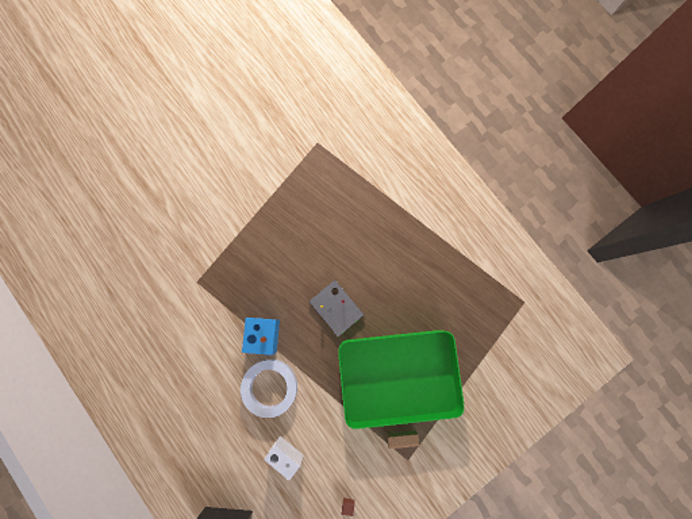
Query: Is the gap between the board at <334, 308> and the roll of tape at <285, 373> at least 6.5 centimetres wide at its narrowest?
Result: Yes.
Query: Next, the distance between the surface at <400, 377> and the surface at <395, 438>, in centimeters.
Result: 11.7 centimetres.
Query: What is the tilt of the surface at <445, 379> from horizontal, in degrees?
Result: 1°.
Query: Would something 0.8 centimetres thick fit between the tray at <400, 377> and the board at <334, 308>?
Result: Yes.
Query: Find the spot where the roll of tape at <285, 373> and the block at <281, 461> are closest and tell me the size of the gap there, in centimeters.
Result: 4.3 centimetres.
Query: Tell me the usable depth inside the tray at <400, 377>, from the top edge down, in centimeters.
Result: 4.5 centimetres.
